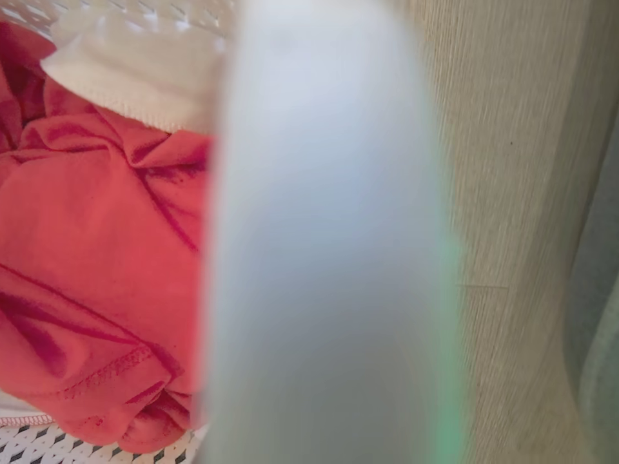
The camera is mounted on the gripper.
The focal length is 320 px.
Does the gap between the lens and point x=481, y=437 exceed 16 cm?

Yep

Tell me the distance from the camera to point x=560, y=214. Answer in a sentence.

It's 25.2 cm away.

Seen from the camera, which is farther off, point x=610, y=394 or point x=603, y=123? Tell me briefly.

Probably point x=603, y=123.

